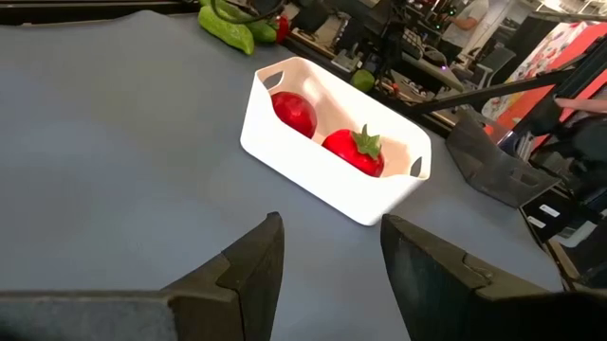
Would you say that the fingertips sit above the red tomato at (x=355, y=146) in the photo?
No.
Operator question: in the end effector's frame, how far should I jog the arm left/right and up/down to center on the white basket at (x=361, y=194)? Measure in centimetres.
Right 4.2 cm, down 6.3 cm.
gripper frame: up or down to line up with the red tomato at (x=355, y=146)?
Down.
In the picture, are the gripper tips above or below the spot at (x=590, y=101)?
Below.
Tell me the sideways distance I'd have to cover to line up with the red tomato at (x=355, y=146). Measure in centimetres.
Right 4.1 cm.
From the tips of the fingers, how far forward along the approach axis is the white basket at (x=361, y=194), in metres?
About 0.173 m.
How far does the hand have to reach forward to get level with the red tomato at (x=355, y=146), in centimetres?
About 22.1 cm.
